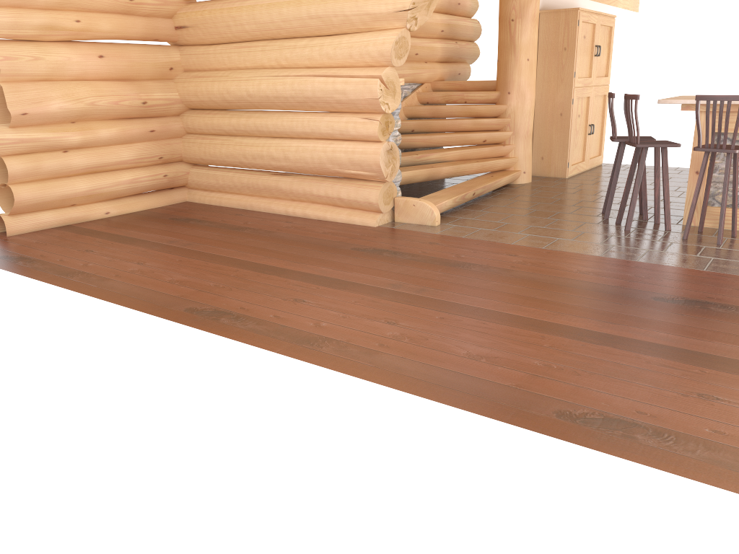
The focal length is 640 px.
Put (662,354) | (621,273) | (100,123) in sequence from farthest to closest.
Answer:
(100,123)
(621,273)
(662,354)

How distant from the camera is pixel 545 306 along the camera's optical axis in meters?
4.38

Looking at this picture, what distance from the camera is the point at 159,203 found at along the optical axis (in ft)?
26.8

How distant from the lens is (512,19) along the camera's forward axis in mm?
8726

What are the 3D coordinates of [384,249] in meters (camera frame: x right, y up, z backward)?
(0.14, 0.26, -5.94)

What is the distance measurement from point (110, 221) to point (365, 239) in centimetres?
313

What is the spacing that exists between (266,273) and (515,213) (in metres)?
3.32

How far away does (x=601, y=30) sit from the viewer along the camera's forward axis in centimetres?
1006

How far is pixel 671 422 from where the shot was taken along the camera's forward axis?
291 centimetres

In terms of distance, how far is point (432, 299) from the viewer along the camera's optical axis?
15.0 feet

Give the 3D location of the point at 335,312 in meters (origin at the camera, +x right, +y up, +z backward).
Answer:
(-0.23, -0.24, -4.36)

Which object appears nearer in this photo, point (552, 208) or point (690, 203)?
point (690, 203)

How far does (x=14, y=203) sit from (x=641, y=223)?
657cm

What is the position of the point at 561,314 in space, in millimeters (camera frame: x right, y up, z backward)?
(1273, -251, -4236)

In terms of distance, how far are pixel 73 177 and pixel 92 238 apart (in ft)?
3.69

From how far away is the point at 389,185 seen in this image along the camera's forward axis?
22.5ft

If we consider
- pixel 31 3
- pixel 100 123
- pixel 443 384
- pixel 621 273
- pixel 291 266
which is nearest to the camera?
pixel 443 384

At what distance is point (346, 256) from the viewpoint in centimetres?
573

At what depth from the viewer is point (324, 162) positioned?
23.0 feet

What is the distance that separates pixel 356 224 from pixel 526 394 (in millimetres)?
4037

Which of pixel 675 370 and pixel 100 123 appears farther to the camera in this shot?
pixel 100 123

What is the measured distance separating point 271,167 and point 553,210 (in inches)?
132
